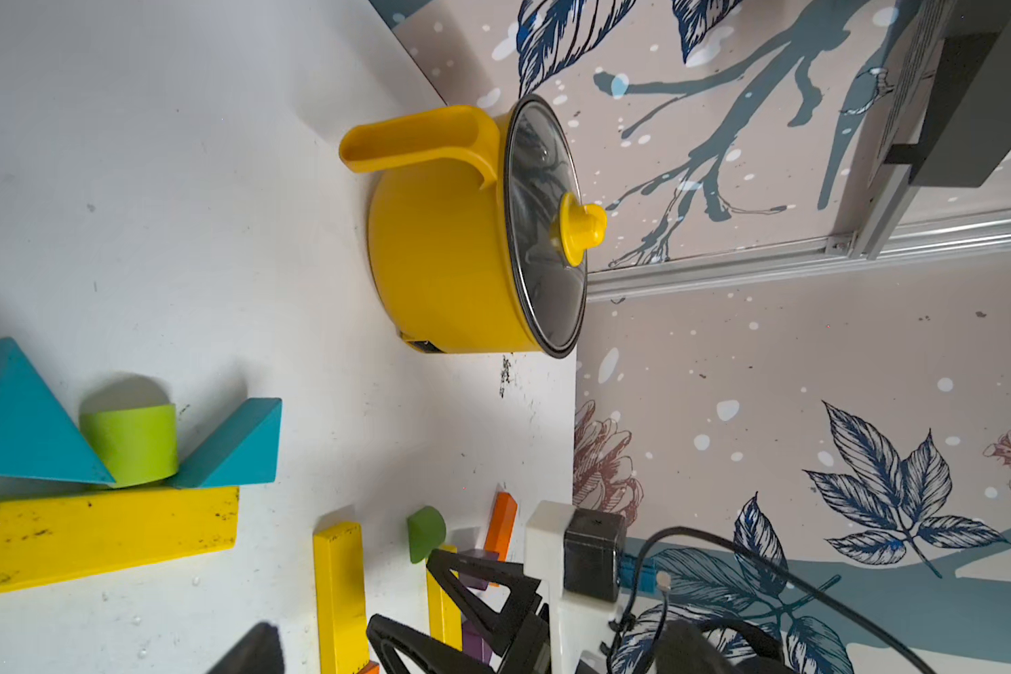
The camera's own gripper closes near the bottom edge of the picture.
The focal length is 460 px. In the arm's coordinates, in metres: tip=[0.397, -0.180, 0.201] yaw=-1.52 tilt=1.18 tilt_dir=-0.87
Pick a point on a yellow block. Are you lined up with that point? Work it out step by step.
Yellow block: pixel (44, 541)
Going straight down, the gripper lands at: (78, 554)
Error right in the picture ≈ -0.011 m
Error up in the picture ≈ 0.007 m
Picture right, in the arm's axes = (cos(yaw), sin(yaw)) = (cos(-1.52), sin(-1.52)) = (0.051, -0.999)
Picture up, in the arm's axes = (-sin(yaw), cos(yaw)) = (0.999, 0.051)
Move = error right × picture right + error up × picture up = -0.011 × (0.051, -0.999) + 0.007 × (0.999, 0.051) = (0.006, 0.011) m
Target = tip + move = (0.397, -0.180) + (0.006, 0.011) = (0.403, -0.169) m
Length of the move = √(0.006² + 0.011²) = 0.013 m
Lined up (within 0.02 m)? 0.013 < 0.02, so yes
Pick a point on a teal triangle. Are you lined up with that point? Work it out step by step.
Teal triangle: pixel (17, 436)
Going straight down, the gripper lands at: (78, 554)
Error right in the picture ≈ -0.025 m
Error up in the picture ≈ 0.041 m
Picture right, in the arm's axes = (cos(yaw), sin(yaw)) = (cos(-1.52), sin(-1.52)) = (0.051, -0.999)
Picture up, in the arm's axes = (-sin(yaw), cos(yaw)) = (0.999, 0.051)
Move = error right × picture right + error up × picture up = -0.025 × (0.051, -0.999) + 0.041 × (0.999, 0.051) = (0.040, 0.027) m
Target = tip + move = (0.397, -0.180) + (0.040, 0.027) = (0.437, -0.153) m
Length of the move = √(0.040² + 0.027²) = 0.048 m
Lined up (within 0.02 m)? 0.048 ≥ 0.02, so no
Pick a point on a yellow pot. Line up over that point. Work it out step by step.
Yellow pot: pixel (482, 230)
Going straight down, the gripper lands at: (78, 554)
Error right in the picture ≈ 0.151 m
Error up in the picture ≈ 0.160 m
Picture right, in the arm's axes = (cos(yaw), sin(yaw)) = (cos(-1.52), sin(-1.52)) = (0.051, -0.999)
Picture up, in the arm's axes = (-sin(yaw), cos(yaw)) = (0.999, 0.051)
Move = error right × picture right + error up × picture up = 0.151 × (0.051, -0.999) + 0.160 × (0.999, 0.051) = (0.168, -0.143) m
Target = tip + move = (0.397, -0.180) + (0.168, -0.143) = (0.565, -0.323) m
Length of the move = √(0.168² + (-0.143)²) = 0.221 m
Lined up to begin with (within 0.02 m)? 0.221 ≥ 0.02, so no
